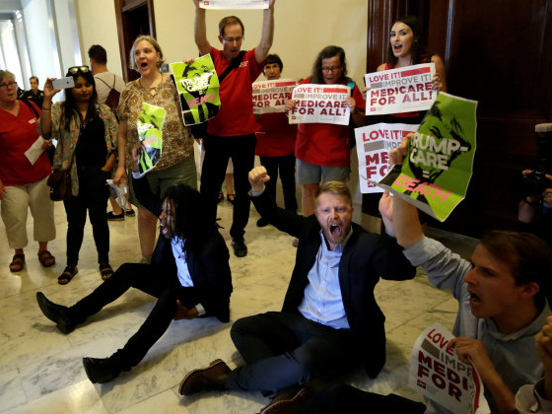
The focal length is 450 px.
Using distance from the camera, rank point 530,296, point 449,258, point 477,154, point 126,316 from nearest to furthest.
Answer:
point 530,296 < point 449,258 < point 126,316 < point 477,154

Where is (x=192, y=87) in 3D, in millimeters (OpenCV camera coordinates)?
(-514, -736, 2703)

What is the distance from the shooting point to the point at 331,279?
6.05ft

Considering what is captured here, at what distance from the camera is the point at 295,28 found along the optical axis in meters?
3.86

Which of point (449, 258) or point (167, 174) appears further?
point (167, 174)

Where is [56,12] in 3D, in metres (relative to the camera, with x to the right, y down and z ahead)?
(-4.45, -3.95, 8.70)

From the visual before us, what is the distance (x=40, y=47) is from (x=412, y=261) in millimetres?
11710

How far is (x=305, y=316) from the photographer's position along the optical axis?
1.96 metres

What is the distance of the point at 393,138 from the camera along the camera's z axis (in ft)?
8.31

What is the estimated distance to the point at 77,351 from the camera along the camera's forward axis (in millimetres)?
2167

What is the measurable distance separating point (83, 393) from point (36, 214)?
1.70 metres

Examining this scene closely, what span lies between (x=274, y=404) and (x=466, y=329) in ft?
2.35

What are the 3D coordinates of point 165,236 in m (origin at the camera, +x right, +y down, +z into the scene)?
(-0.58, 0.15, 2.28)

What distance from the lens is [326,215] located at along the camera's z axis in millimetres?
1748

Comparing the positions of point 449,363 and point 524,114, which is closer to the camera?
point 449,363

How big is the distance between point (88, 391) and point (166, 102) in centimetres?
165

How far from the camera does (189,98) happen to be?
2.70 metres

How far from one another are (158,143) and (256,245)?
4.11ft

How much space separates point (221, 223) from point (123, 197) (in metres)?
1.16

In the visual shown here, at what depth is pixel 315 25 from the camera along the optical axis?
3.65 m

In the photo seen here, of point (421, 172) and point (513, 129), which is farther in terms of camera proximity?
point (513, 129)

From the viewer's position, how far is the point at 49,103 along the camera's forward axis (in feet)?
8.81

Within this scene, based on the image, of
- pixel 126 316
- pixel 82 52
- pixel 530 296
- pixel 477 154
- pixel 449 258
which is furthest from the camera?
pixel 82 52
